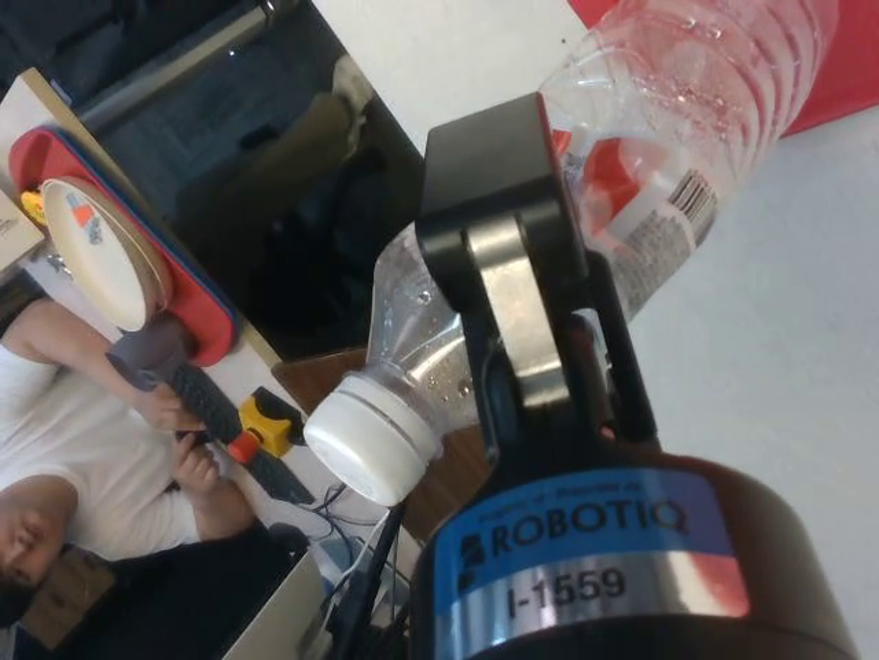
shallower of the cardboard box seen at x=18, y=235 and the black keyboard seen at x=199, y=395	the cardboard box
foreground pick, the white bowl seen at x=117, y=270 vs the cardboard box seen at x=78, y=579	the white bowl
